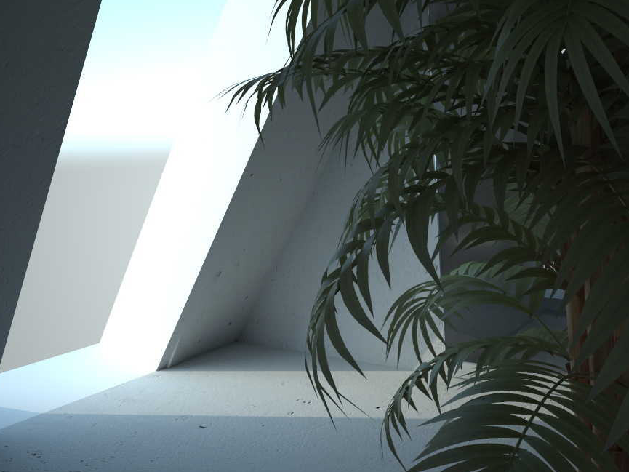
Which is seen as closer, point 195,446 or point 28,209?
point 28,209

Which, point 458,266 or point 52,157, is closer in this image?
point 52,157

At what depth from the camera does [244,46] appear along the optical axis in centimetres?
201

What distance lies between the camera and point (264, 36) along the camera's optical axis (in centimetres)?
195

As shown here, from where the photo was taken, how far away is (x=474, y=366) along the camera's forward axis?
2.15 m

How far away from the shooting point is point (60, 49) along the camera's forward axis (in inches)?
53.4

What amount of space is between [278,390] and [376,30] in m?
1.25

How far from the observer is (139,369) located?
99.4 inches

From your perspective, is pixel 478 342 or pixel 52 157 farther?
pixel 52 157

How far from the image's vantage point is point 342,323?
8.14ft

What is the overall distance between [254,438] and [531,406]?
82 centimetres

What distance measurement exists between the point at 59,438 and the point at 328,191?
122cm

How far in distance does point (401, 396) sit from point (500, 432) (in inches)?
8.9

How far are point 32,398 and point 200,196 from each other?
0.91 metres

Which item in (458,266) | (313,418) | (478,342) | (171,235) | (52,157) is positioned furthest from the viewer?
(171,235)

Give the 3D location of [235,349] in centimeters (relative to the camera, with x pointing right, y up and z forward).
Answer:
(-33, -48, 273)

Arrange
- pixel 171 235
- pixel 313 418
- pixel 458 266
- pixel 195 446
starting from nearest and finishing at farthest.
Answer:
1. pixel 195 446
2. pixel 313 418
3. pixel 458 266
4. pixel 171 235

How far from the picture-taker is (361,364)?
2422 millimetres

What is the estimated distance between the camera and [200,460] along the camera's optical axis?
1736 mm

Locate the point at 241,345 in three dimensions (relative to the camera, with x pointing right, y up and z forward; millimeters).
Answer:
(-315, -469, 2791)

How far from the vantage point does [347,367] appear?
2.39 m

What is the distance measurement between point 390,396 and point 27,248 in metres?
1.16

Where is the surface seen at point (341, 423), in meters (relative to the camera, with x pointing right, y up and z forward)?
(0.08, -0.55, 1.90)
